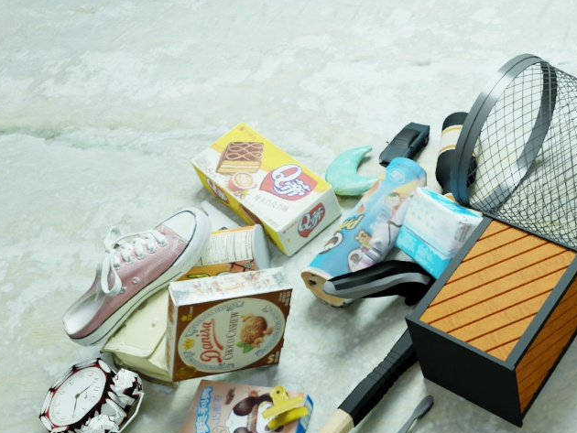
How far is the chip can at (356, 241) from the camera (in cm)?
116.5
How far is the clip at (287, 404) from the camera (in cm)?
101.8
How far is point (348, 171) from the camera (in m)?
1.244
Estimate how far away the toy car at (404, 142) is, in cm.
126.5
